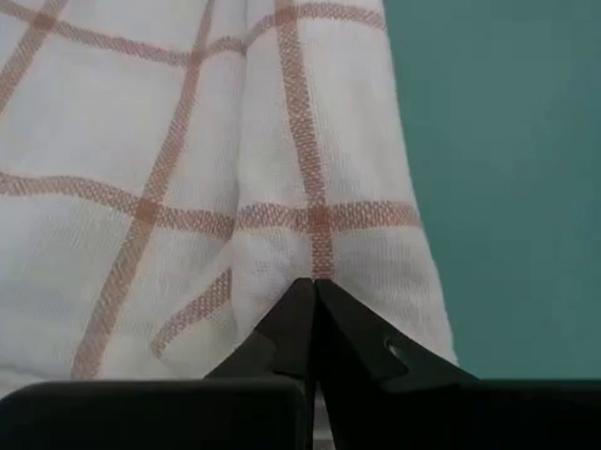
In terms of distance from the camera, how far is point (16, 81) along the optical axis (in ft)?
0.455

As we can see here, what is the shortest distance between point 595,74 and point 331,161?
0.202 m

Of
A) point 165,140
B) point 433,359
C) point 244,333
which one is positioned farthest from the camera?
point 165,140

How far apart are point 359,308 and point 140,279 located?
73mm

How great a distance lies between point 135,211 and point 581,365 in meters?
0.171

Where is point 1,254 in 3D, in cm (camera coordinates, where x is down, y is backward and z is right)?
(0.9, -11.5, -9.0)

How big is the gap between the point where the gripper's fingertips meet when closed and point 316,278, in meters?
0.007

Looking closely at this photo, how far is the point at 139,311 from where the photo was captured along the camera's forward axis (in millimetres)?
120

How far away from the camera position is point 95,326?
117 millimetres

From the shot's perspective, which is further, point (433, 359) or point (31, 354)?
point (31, 354)

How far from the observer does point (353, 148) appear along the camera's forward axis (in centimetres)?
11.7

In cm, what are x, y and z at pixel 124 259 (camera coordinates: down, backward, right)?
(1.1, -12.5, -5.6)

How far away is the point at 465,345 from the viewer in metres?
0.145

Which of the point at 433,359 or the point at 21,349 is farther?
the point at 21,349

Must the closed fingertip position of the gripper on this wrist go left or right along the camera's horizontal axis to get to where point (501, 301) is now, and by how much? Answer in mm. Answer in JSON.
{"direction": "right", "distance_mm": 72}

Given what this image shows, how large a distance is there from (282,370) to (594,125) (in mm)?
226

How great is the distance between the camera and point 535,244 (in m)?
0.172

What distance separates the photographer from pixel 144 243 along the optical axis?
0.128 meters

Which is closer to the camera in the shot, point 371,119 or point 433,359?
point 433,359

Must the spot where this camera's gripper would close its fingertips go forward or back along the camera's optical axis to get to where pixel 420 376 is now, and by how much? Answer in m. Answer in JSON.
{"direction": "back", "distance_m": 0.051}

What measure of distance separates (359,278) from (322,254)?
0.038 ft

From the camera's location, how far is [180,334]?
11.3cm

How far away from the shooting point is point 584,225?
18.4 cm

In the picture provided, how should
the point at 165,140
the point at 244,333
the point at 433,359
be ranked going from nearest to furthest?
the point at 433,359 → the point at 244,333 → the point at 165,140

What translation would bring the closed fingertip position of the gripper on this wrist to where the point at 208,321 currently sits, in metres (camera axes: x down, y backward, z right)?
(0.007, -0.003, -0.029)

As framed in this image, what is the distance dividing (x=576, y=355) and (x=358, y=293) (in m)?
0.106

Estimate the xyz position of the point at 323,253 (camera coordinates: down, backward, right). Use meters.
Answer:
(0.007, -0.108, 0.006)
